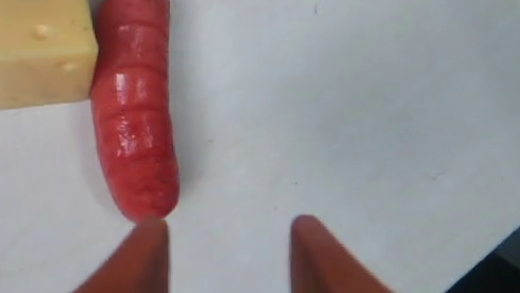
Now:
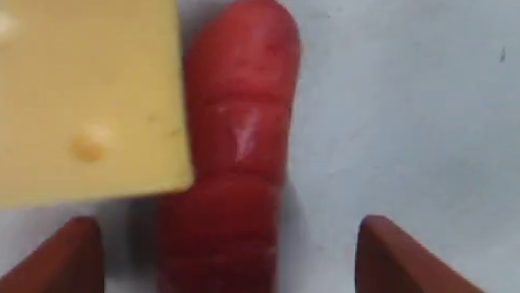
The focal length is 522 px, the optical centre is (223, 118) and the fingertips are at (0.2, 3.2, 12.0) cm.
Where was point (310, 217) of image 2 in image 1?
[201, 120]
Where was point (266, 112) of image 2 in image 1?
[147, 32]
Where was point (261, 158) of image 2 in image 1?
[146, 57]
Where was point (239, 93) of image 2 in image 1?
[128, 21]
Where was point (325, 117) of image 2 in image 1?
[201, 54]
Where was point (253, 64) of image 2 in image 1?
[135, 5]
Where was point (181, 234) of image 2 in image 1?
[104, 107]
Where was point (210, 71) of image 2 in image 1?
[110, 12]
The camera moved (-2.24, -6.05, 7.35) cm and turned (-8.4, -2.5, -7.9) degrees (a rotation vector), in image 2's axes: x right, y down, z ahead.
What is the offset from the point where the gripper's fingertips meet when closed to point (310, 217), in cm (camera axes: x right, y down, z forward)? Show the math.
Match in image 1: (201, 120)
Lens distortion: small
Without the rotation = (201, 120) rotated by (8.4, 2.5, 7.9) degrees = (229, 42)
Parallax in y = 42 − 217 = -175 px
Pixels from centre = 42 − 118 = -76 px
Depth = (focal length × move down − pixels from centre × move ahead) / parallax = (522 × (-6.05) − (-76) × 7.35) / (-175) = (-3158.1 − (-558.6)) / (-175) = -2599.5 / (-175) = 14.9 cm
Right of the camera = (x − centre x) × depth / focal length = (310 − 223) × 14.9 / 522 = 2.5 cm
Down from the camera = (y − centre y) × depth / focal length = (217 − 118) × 14.9 / 522 = 2.8 cm
Offset = (right, down, depth) − fingertips = (2.5, 2.8, 14.9) − (0.2, 3.2, 12.0) = (2.3, -0.4, 2.9) cm
Would the fingertips close on that exact spot? no
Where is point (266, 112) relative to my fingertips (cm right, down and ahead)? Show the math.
Match in image 1: (147, 32)
Lens distortion: small
Without the rotation = (147, 32) rotated by (8.4, 2.5, 7.9) degrees = (186, -57)
Parallax in y = -57 − 112 = -169 px
Pixels from centre = -57 − 118 = -175 px
Depth = (focal length × move down − pixels from centre × move ahead) / parallax = (522 × (-6.05) − (-175) × 7.35) / (-169) = (-3158.1 − (-1286.25)) / (-169) = -1871.85 / (-169) = 11.1 cm
Right of the camera = (x − centre x) × depth / focal length = (266 − 223) × 11.1 / 522 = 0.9 cm
Down from the camera = (y − centre y) × depth / focal length = (112 − 118) × 11.1 / 522 = -0.1 cm
Offset = (right, down, depth) − fingertips = (0.9, -0.1, 11.1) − (0.2, 3.2, 12.0) = (0.7, -3.3, -0.9) cm
Would the fingertips close on that exact spot? no
